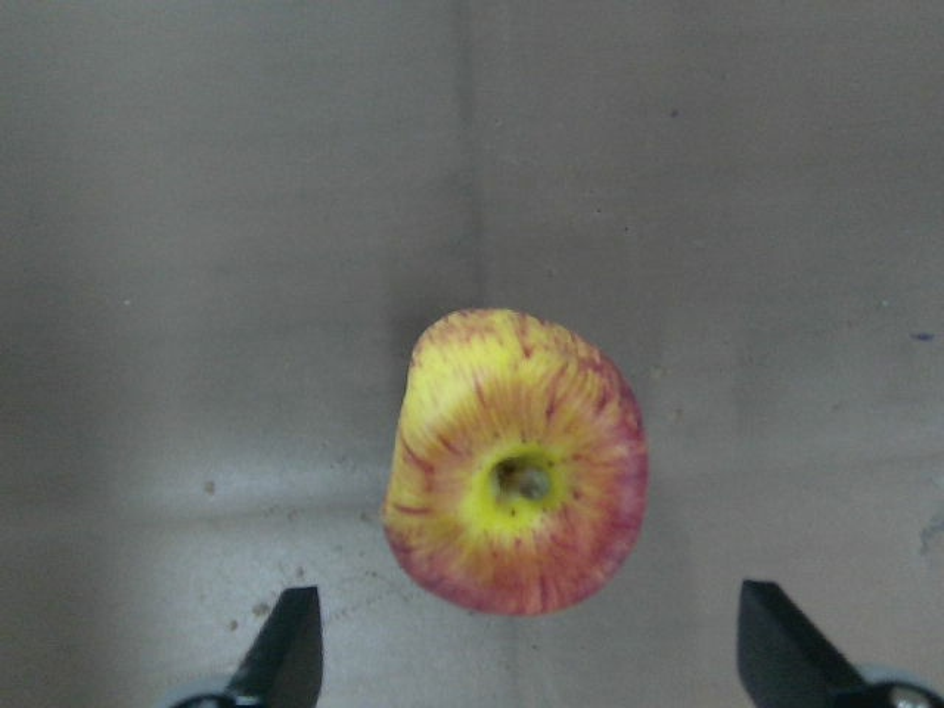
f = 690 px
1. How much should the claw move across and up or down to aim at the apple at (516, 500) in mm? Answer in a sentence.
Adjust 3 millimetres to the left and 27 millimetres up.
